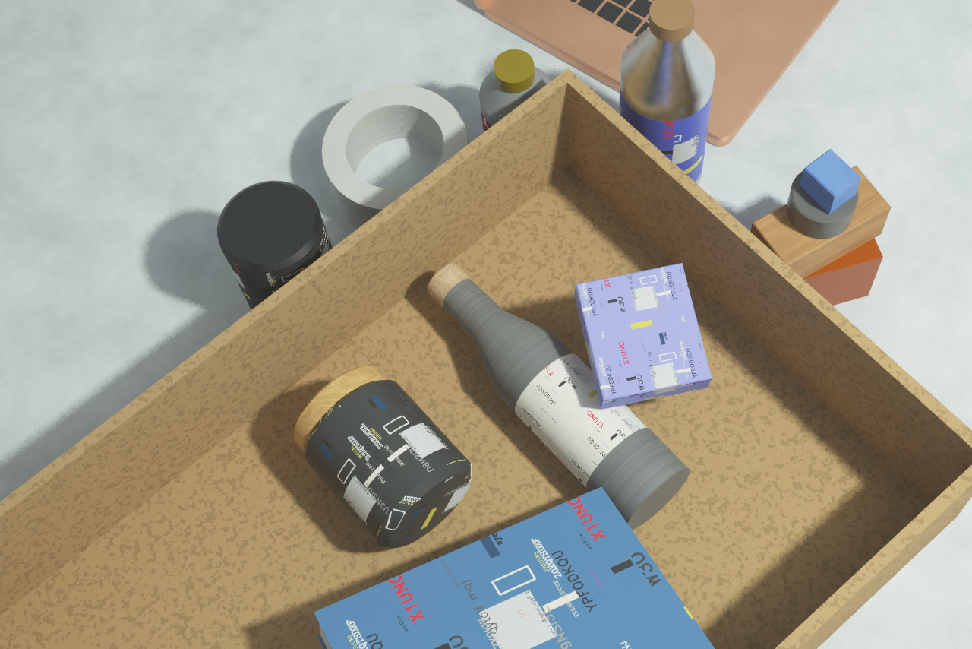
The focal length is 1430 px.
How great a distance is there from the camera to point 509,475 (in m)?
1.025

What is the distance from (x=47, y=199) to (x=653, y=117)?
1.632 feet

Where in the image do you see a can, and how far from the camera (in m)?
(270, 236), 0.999 m

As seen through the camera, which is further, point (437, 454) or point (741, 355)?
point (741, 355)

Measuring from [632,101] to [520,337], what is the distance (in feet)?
0.601

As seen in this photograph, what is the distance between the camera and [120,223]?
3.745 ft

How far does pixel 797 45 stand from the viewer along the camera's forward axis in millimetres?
1156

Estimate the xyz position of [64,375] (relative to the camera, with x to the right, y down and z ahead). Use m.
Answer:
(-0.320, 0.038, 1.087)

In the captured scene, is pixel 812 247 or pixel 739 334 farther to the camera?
pixel 739 334

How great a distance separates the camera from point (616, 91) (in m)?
1.163

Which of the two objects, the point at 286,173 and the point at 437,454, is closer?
the point at 437,454

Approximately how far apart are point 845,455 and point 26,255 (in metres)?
0.648

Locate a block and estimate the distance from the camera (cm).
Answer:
(830, 181), 94.1 cm

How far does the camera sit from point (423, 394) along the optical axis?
1057mm

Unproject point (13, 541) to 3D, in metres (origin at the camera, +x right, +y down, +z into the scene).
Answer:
(-0.313, 0.143, 0.946)

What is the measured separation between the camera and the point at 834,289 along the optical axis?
104.3 centimetres

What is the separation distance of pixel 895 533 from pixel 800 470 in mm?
77

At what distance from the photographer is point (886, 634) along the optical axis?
3.155ft

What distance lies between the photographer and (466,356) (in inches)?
42.02
